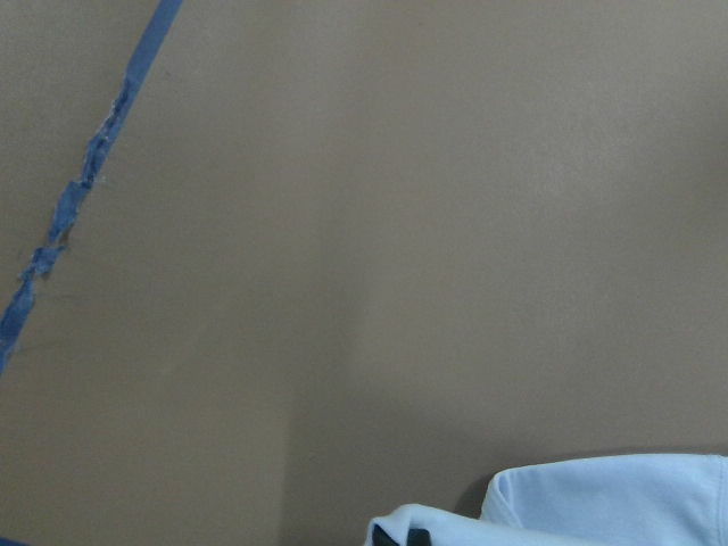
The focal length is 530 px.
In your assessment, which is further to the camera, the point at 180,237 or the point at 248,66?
the point at 248,66

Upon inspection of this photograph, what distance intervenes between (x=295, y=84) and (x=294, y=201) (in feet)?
0.202

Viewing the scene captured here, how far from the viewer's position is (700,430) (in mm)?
245

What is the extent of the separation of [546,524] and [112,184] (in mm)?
240

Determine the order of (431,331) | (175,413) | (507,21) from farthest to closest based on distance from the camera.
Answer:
(507,21) → (431,331) → (175,413)

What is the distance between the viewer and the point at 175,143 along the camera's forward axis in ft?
0.805

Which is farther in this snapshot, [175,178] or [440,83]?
[440,83]

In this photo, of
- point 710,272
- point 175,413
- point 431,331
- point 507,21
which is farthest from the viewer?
point 507,21

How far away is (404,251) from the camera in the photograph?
9.74 inches

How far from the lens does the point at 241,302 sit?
0.761 ft

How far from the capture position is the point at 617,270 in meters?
0.259

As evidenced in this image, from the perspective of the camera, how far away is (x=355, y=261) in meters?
0.243

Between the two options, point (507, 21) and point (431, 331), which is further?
point (507, 21)

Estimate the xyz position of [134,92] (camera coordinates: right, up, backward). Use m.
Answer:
(-0.108, 0.086, -0.249)

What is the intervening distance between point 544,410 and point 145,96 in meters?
0.235

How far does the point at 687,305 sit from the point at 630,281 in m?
0.031

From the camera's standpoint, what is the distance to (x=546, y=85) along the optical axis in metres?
0.280

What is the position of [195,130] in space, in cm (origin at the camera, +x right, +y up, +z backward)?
(-7.9, 6.8, -24.8)

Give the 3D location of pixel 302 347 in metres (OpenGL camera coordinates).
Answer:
(-0.027, -0.031, -0.231)

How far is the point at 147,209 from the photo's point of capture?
0.775 feet

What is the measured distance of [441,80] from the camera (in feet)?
0.893

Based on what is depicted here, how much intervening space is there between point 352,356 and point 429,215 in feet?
0.253
